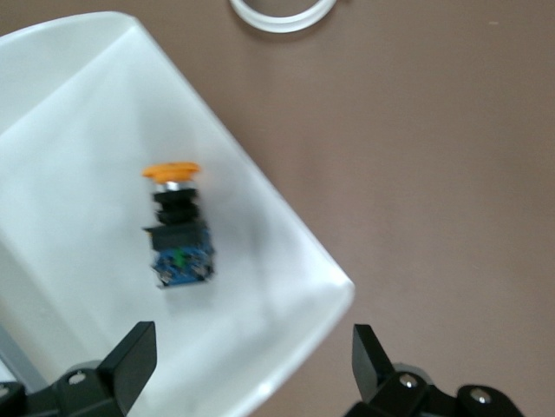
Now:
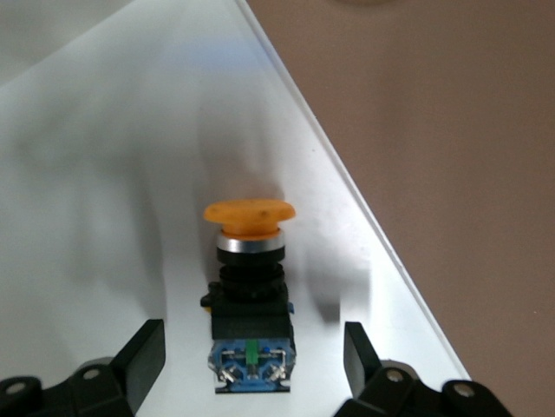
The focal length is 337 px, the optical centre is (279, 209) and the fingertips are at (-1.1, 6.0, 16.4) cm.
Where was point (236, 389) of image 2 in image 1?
[172, 284]
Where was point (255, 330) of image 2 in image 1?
[180, 242]
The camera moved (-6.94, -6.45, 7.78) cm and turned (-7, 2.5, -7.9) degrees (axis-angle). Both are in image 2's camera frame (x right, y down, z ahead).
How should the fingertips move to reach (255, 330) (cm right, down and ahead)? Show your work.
In image 1: (180, 242)
Lens distortion: small
Corrected for the turn = (180, 242) rotated by (7, -2.5, 7.9) degrees = (163, 186)
Shift in y = 186 - 330 = -144 px
Pixels from centre = 186 - 209 = -23 px
Depth = (focal length * move down - pixels from centre * move ahead) / shift = (337 * (-6.45) - (-23) * 7.78) / (-144) = (-2173.65 - (-178.94)) / (-144) = -1994.71 / (-144) = 13.9 cm
Right of the camera = (x - centre x) * depth / focal length = (255 - 279) * 13.9 / 337 = -1.0 cm
Down from the camera = (y - centre y) * depth / focal length = (330 - 209) * 13.9 / 337 = 5.0 cm
Offset = (right, down, depth) - fingertips = (-1.0, 5.0, 13.9) - (-1.1, 6.0, 16.4) = (0.1, -1.0, -2.5) cm
Would the fingertips close on that exact spot? maybe
